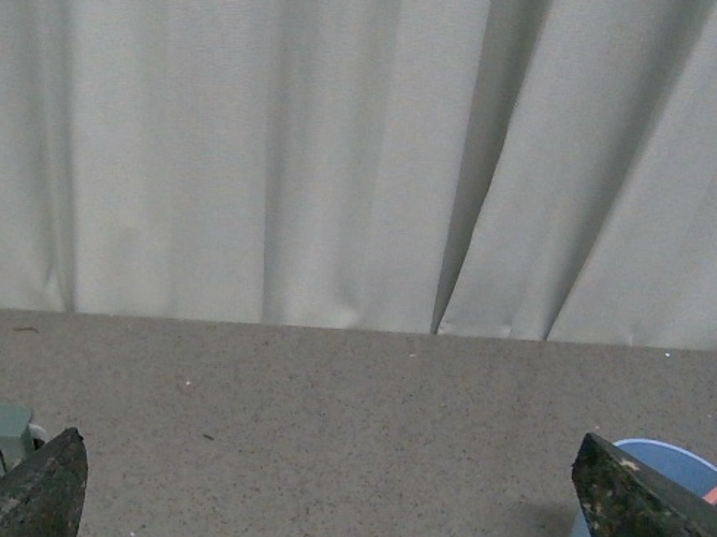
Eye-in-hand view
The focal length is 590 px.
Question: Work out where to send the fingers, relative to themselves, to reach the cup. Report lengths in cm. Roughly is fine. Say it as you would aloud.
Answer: Right: twenty-four centimetres, then down: eighteen centimetres, then forward: nineteen centimetres

